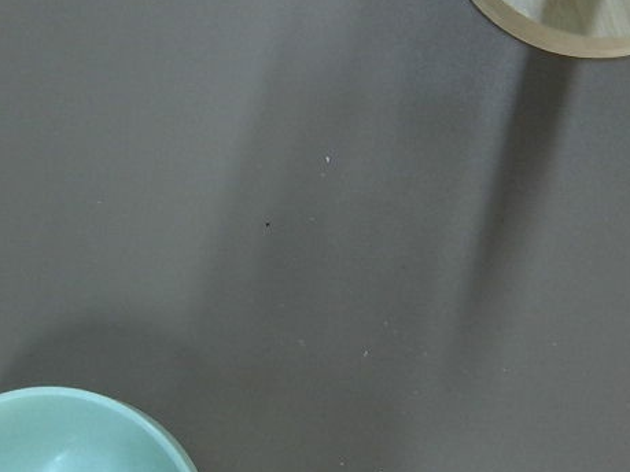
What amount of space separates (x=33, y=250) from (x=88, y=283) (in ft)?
0.110

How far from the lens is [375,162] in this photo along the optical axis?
31.4 centimetres

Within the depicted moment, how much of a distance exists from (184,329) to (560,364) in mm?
180

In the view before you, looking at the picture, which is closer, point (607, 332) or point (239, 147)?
point (607, 332)

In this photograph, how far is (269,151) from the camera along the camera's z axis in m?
0.320

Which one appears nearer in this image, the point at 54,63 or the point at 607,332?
the point at 607,332

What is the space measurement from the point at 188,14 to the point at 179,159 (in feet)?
0.253

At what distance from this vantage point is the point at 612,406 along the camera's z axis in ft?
0.940

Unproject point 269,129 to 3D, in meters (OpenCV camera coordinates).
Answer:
(-0.023, -0.053, 0.322)

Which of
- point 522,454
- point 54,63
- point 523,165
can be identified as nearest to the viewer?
point 522,454

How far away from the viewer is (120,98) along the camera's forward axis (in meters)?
0.331

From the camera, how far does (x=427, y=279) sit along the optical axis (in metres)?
0.303

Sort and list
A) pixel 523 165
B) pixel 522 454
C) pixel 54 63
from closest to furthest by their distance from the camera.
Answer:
pixel 522 454 < pixel 523 165 < pixel 54 63

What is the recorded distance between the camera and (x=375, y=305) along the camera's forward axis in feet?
0.996

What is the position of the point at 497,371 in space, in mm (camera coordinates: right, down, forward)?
(86, 64, 294)

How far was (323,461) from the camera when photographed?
0.966ft

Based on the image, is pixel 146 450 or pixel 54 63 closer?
pixel 146 450

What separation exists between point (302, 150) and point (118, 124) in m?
0.096

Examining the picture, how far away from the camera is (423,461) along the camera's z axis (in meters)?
0.290

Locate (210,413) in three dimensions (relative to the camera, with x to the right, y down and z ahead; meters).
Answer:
(-0.050, 0.086, 0.303)

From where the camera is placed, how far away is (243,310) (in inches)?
12.16

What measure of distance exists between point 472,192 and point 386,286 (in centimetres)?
6.2

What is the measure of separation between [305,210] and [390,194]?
0.139ft
